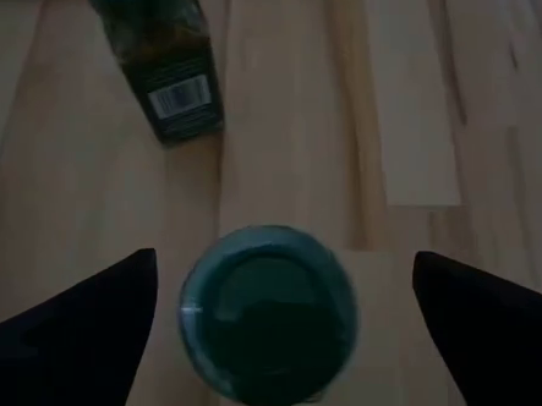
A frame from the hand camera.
Q1. How far above or below the gripper's pointing line does the green-topped jar at (147, 6) sit in the in-hand camera?
A1. From the hand camera's perspective, the green-topped jar at (147, 6) is offset from the gripper centerline by 7.0 cm up.

Q2. How far above or below the gripper's pointing line does the lid at (267, 313) sit in the in-hand camera?
A2. From the hand camera's perspective, the lid at (267, 313) is offset from the gripper centerline by 0.6 cm down.

Q3. how far is the green-topped jar at (147, 6) in front of gripper along the direction its pointing
A3. The approach-axis offset between the TCP and the green-topped jar at (147, 6) is 7.0 cm.

Q4. On which side, left or right, of the fingers is the green-topped jar at (147, 6)?
A4. Measured against the claw, the green-topped jar at (147, 6) lies left.

Q5. How far left or right of the fingertips is the lid at (267, 313)?
A5. The lateral move that lines the hand up with the lid at (267, 313) is 0.7 cm to the left.

